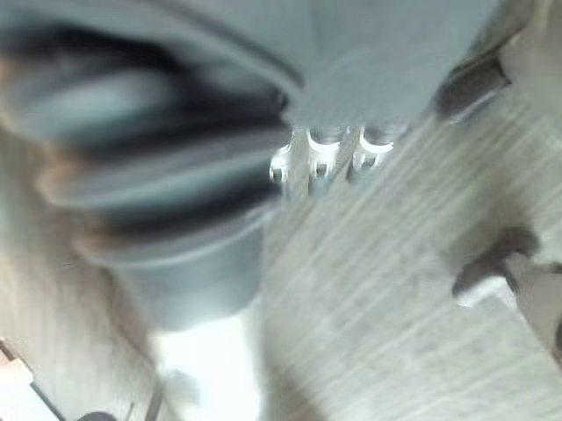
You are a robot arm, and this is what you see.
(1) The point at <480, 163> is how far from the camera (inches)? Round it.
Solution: 20 inches
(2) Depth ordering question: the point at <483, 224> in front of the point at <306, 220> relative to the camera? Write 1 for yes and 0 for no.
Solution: 1
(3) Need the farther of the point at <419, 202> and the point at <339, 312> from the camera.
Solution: the point at <339, 312>
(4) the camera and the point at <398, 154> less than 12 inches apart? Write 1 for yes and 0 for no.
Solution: 0
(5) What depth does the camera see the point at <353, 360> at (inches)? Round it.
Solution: 32 inches
